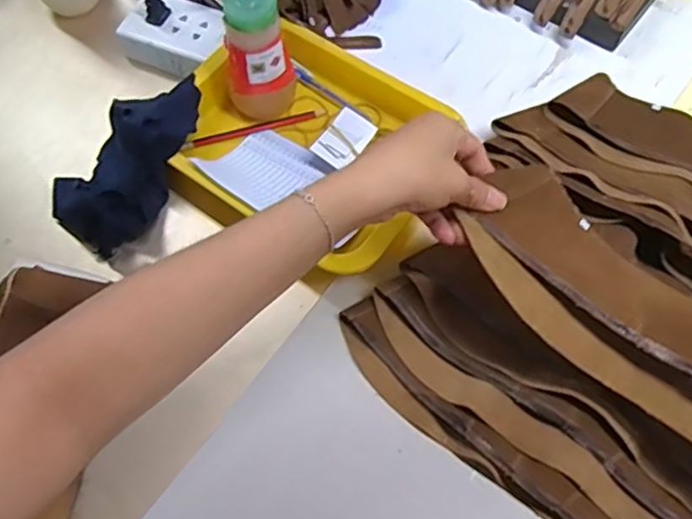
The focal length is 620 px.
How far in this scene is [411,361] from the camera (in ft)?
1.593

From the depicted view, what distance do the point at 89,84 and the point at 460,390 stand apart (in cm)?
47.1

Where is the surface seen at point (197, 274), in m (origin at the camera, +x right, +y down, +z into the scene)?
(-0.081, 0.008, 0.333)

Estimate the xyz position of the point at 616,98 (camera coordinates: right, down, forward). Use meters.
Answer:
(0.254, -0.152, 0.589)

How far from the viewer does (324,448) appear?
47.2 centimetres

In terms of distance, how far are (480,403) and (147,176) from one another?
33.4 centimetres

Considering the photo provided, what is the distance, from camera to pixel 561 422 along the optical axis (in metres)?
0.453

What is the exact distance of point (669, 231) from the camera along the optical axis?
0.493 metres

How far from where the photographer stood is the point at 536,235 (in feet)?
1.445

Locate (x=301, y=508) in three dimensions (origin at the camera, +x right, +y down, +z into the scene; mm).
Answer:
(-33, 181, 456)

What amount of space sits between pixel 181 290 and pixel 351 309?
0.201 m

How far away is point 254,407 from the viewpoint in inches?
19.05

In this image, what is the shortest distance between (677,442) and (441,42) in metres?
0.422

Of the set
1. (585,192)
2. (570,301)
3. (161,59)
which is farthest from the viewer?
(161,59)

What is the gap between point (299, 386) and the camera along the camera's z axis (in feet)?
1.606

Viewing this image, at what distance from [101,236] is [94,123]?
14.2cm

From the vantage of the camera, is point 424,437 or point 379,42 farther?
point 379,42

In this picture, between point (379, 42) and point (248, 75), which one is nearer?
point (248, 75)

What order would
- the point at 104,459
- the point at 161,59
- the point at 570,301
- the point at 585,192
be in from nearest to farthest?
the point at 570,301, the point at 104,459, the point at 585,192, the point at 161,59

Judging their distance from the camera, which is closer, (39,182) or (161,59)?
(39,182)

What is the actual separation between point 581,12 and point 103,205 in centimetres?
49.5

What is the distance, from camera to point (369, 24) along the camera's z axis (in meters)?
0.646

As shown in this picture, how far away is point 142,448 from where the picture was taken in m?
0.467
